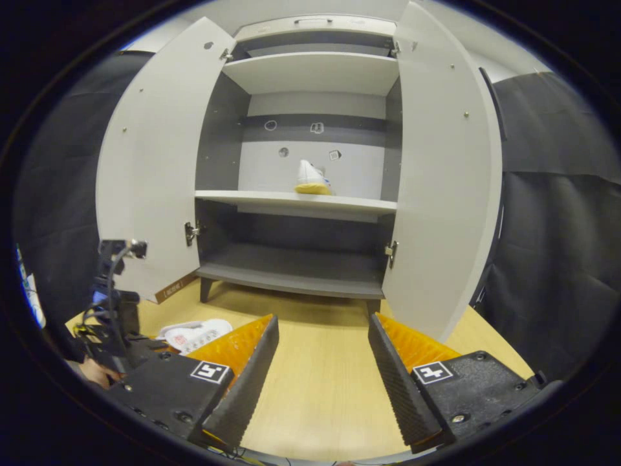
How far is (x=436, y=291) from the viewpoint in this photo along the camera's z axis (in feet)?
0.641

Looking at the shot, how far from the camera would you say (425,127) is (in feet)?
0.786

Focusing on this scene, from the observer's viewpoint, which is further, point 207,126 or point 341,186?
point 341,186

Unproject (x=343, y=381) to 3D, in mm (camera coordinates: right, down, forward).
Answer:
(54, 296, 272)

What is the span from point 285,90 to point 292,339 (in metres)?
0.863

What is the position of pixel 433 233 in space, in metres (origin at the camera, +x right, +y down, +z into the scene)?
(0.152, 0.001, 0.225)

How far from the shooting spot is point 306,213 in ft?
2.175

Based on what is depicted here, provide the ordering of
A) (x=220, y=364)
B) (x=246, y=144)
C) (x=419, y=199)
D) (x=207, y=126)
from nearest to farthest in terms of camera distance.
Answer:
(x=220, y=364) < (x=419, y=199) < (x=207, y=126) < (x=246, y=144)

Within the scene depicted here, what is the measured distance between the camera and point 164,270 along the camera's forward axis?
1.137ft

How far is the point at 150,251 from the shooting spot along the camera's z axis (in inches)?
12.15

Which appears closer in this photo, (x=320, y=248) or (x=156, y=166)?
(x=156, y=166)

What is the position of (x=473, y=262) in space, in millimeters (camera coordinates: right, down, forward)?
(143, 29, 140)

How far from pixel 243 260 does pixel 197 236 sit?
0.143 m

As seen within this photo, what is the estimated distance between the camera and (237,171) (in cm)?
66.5

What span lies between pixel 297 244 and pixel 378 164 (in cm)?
40.7

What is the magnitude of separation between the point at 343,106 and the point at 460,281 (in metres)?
0.695

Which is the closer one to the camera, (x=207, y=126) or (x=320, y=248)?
(x=207, y=126)

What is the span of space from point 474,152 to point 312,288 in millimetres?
374

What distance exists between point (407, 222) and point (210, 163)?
50.8 centimetres

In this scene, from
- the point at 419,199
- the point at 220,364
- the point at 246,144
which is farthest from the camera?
the point at 246,144

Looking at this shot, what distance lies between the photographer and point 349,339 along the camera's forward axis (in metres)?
0.393

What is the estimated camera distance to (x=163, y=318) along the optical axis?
1.232ft

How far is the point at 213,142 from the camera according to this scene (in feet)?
1.557
